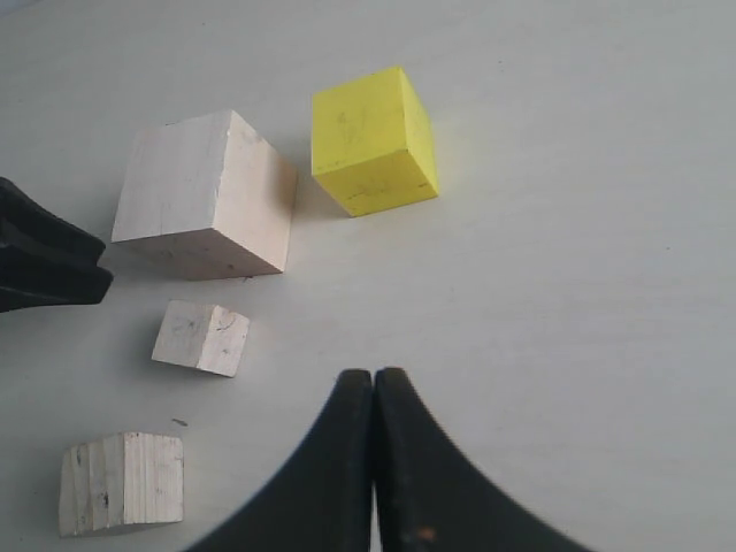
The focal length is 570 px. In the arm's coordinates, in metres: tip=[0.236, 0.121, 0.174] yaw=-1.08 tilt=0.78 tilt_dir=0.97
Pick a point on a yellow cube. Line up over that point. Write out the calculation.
Yellow cube: at (372, 129)
Spot straight below the gripper: (519, 433)
Gap right in the picture ≈ -0.064 m
Gap up in the picture ≈ 0.165 m
Picture right, in the arm's axes = (cos(yaw), sin(yaw)) = (cos(-1.08), sin(-1.08)) = (0.471, -0.882)
Picture up, in the arm's axes = (-sin(yaw), cos(yaw)) = (0.882, 0.471)
Move = gap right × picture right + gap up × picture up = -0.064 × (0.471, -0.882) + 0.165 × (0.882, 0.471) = (0.115, 0.134) m
New position = tip + move = (0.236, 0.121) + (0.115, 0.134) = (0.351, 0.255) m
Length of the move = √(0.115² + 0.134²) = 0.177 m
Lined up before the move (within 0.02 m)? 0.177 ≥ 0.02, so no
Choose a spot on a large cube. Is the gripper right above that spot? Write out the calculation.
Large cube: at (208, 190)
Spot straight below the gripper: (519, 433)
Gap right in the picture ≈ -0.158 m
Gap up in the picture ≈ 0.132 m
Picture right, in the arm's axes = (cos(yaw), sin(yaw)) = (cos(-1.08), sin(-1.08)) = (0.471, -0.882)
Picture up, in the arm's axes = (-sin(yaw), cos(yaw)) = (0.882, 0.471)
Move = gap right × picture right + gap up × picture up = -0.158 × (0.471, -0.882) + 0.132 × (0.882, 0.471) = (0.042, 0.202) m
New position = tip + move = (0.236, 0.121) + (0.042, 0.202) = (0.278, 0.323) m
Length of the move = √(0.042² + 0.202²) = 0.206 m
Lined up (within 0.02 m)? 0.206 ≥ 0.02, so no
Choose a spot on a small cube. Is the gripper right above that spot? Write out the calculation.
Small cube: at (123, 477)
Spot straight below the gripper: (519, 433)
Gap right in the picture ≈ -0.213 m
Gap up in the picture ≈ -0.027 m
Picture right, in the arm's axes = (cos(yaw), sin(yaw)) = (cos(-1.08), sin(-1.08)) = (0.471, -0.882)
Picture up, in the arm's axes = (-sin(yaw), cos(yaw)) = (0.882, 0.471)
Move = gap right × picture right + gap up × picture up = -0.213 × (0.471, -0.882) + (-0.027) × (0.882, 0.471) = (-0.124, 0.175) m
New position = tip + move = (0.236, 0.121) + (-0.124, 0.175) = (0.112, 0.296) m
Length of the move = √((-0.124)² + 0.175²) = 0.214 m
Lined up (within 0.02 m)? 0.214 ≥ 0.02, so no
